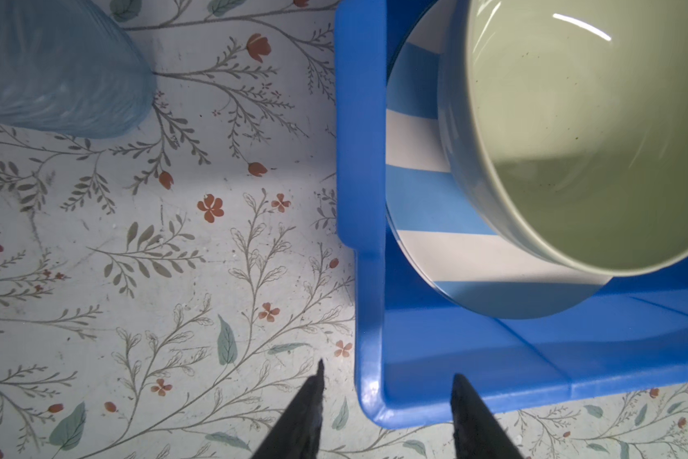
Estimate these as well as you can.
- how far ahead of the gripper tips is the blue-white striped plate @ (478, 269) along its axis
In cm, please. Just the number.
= 9
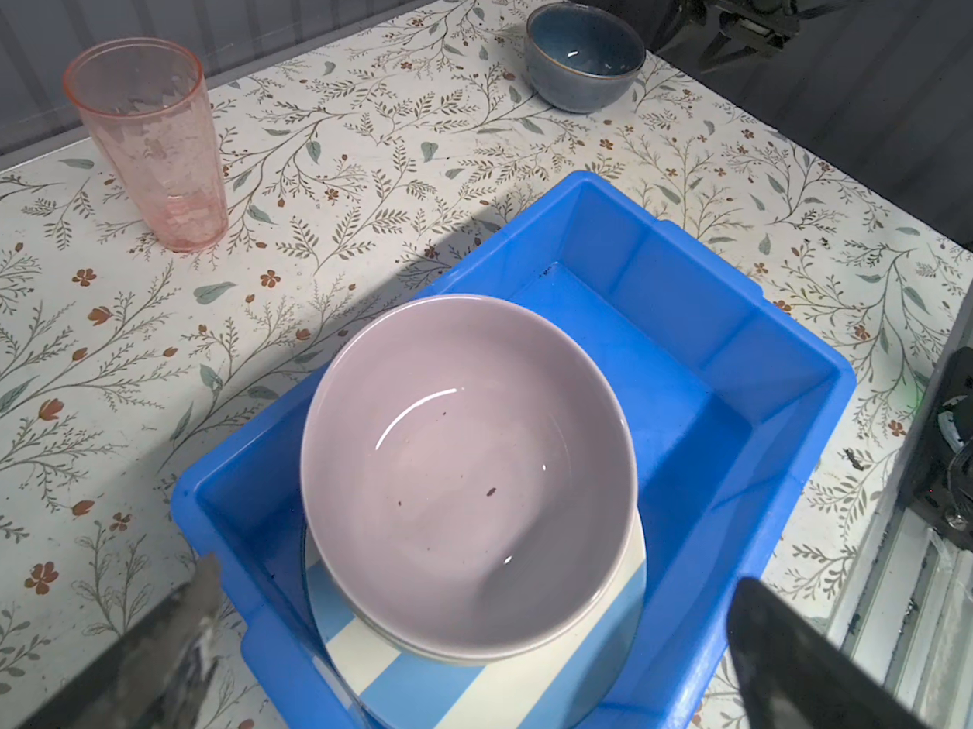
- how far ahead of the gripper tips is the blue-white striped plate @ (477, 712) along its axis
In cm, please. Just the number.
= 9
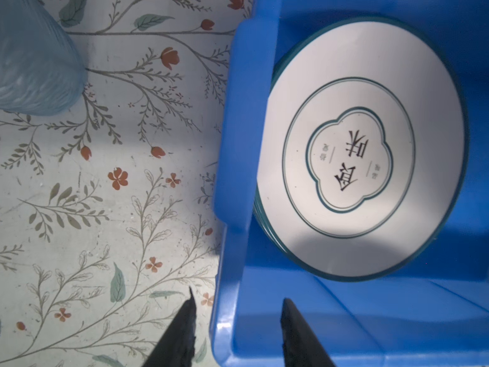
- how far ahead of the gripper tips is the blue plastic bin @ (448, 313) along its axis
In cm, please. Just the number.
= 6
